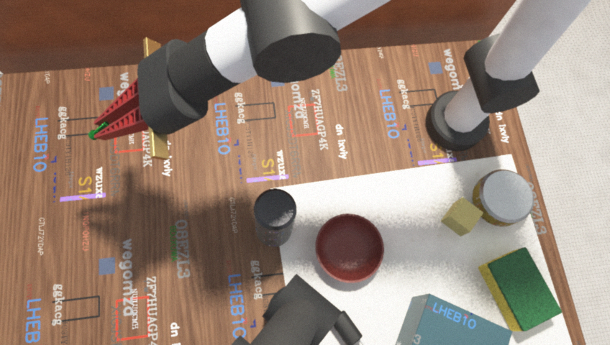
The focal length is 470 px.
Between the can at (275, 216) and the block at (462, 216), the one closer to the camera is the can.
Between pixel (452, 322) and pixel (70, 31), the one closer to the camera is pixel (452, 322).
The difference in camera distance, pixel (459, 159) minus the plug at (347, 329), is 11.9 cm.
The plug at (347, 329) lies at a distance from the block at (462, 216) of about 23.4 cm.
